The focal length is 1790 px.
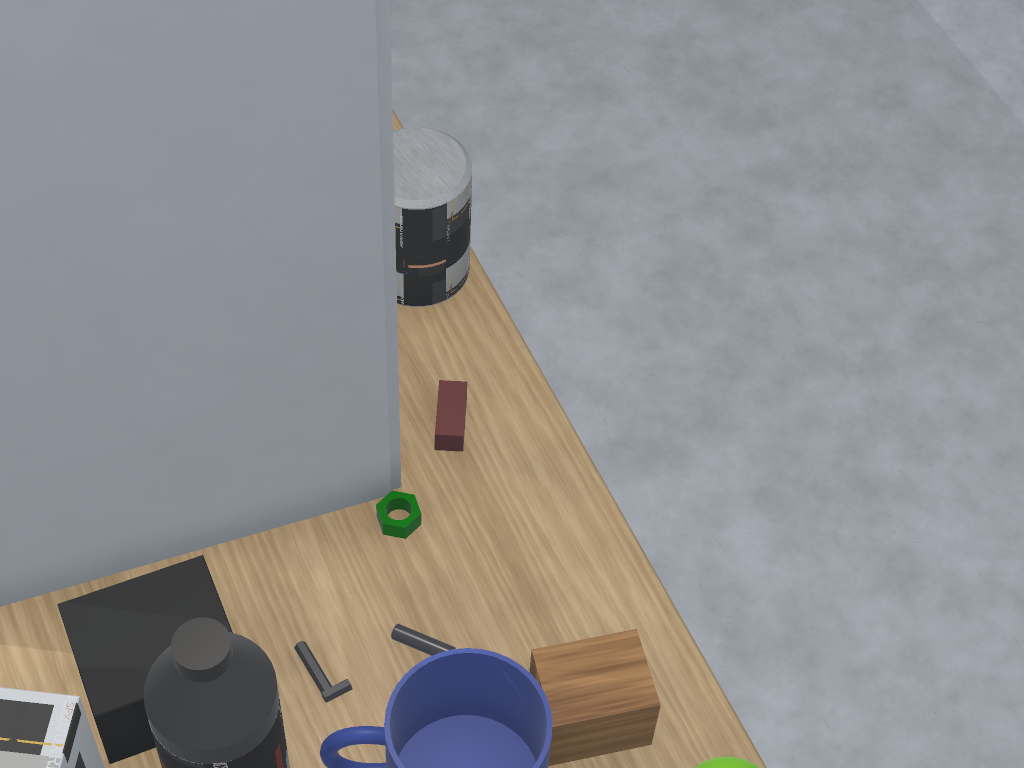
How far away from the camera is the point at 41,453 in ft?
3.273

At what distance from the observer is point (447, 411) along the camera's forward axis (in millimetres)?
1179

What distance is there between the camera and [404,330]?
124.1 cm

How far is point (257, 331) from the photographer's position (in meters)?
0.981

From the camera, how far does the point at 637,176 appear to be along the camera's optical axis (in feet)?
7.071

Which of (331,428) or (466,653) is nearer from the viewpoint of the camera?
(466,653)

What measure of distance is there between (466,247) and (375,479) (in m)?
0.189

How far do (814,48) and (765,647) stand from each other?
0.876 m

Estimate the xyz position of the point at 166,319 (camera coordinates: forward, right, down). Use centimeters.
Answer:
(94.6, -18.3, -3.4)

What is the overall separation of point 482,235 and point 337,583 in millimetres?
1018

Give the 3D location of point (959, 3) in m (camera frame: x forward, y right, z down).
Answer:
(2.362, 0.590, -0.502)

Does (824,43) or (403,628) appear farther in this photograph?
(824,43)

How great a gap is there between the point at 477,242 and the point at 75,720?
124.7cm

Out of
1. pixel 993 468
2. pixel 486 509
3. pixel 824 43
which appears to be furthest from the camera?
pixel 824 43

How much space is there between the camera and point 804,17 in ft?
7.658

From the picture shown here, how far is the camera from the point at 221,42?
2.660 feet

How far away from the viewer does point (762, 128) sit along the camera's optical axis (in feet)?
7.254

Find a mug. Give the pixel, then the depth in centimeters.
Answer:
[457,717], 106.4 centimeters

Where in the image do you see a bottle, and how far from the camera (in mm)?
(215,701), 917 mm
